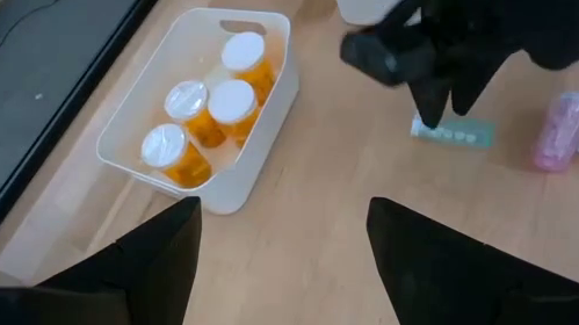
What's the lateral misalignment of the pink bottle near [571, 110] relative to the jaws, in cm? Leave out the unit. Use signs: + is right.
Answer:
+24.6
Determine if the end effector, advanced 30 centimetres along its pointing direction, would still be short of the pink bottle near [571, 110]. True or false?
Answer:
false
